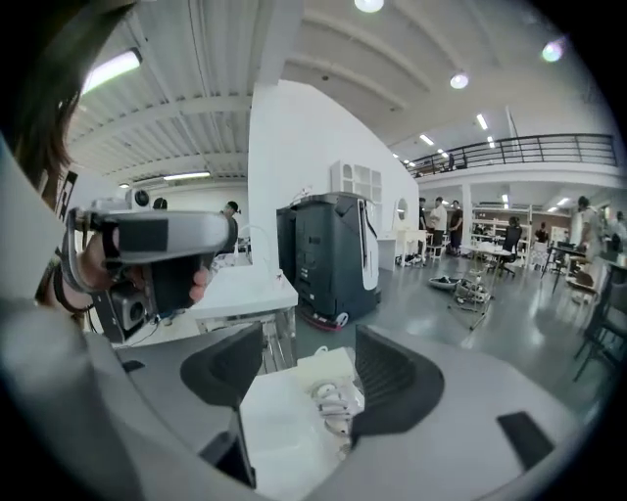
Q: Let me know the depth of the spot at pixel x=211, y=173.
[a] 1.06 m [b] 0.62 m [c] 3.14 m [d] 1.83 m
A: [c] 3.14 m
Q: what is distance between the spot at pixel x=344, y=252 and the spot at pixel x=401, y=225
[a] 5.20 m [b] 2.74 m
A: [b] 2.74 m
Q: Camera-wise, the spot at pixel x=401, y=225 or the spot at pixel x=322, y=380, which is closer?
[a] the spot at pixel x=322, y=380 [b] the spot at pixel x=401, y=225
A: [a] the spot at pixel x=322, y=380
Q: At what distance from the camera does the spot at pixel x=285, y=145 appear?
[a] 1.77 m [b] 0.18 m [c] 0.38 m [d] 0.82 m
A: [a] 1.77 m
Q: Who is nearer to the camera, the spot at pixel x=407, y=153 or the spot at pixel x=344, y=252?
[a] the spot at pixel x=344, y=252 [b] the spot at pixel x=407, y=153
A: [a] the spot at pixel x=344, y=252
Q: How far is the spot at pixel x=404, y=225 from where the picture was taken?
[a] 3.06 m [b] 1.78 m
A: [a] 3.06 m
Q: Please give distance of the spot at pixel x=407, y=153 from the spot at pixel x=322, y=380.
[a] 15.83 m [b] 8.83 m
A: [b] 8.83 m
